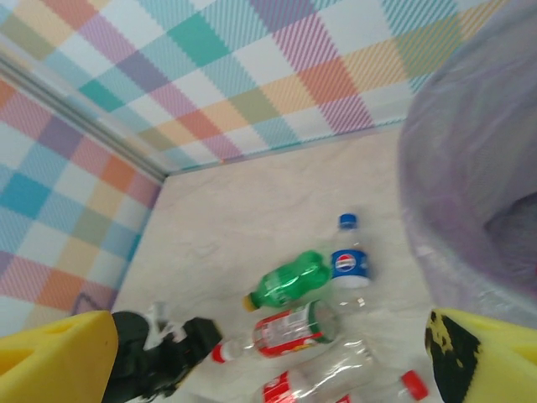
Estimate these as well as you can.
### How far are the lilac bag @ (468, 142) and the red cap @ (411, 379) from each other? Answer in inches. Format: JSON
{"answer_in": 11.2}

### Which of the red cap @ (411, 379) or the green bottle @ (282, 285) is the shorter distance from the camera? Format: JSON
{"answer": "red cap"}

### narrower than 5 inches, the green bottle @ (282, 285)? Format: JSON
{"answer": true}

